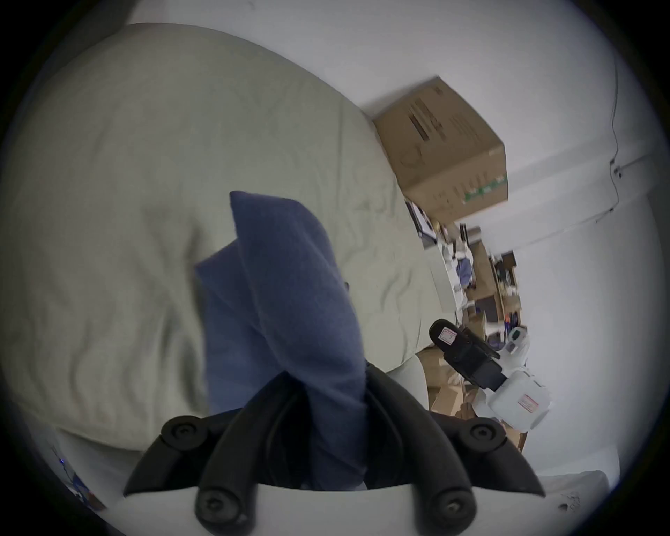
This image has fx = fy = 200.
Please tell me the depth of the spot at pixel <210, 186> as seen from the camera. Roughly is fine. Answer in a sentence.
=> The depth is 9 inches.
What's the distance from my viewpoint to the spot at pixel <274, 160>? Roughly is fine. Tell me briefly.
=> Roughly 13 inches from the viewpoint.
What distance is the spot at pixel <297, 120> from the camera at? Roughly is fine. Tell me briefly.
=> Maybe 17 inches.
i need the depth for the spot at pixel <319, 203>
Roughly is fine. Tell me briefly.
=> Depth: 15 inches.
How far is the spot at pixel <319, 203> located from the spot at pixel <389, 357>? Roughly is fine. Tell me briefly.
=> Looks like 14 inches.
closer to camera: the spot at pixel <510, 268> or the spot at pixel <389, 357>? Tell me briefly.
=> The spot at pixel <389, 357>, it seems.
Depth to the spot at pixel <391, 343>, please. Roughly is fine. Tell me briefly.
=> 17 inches or so.
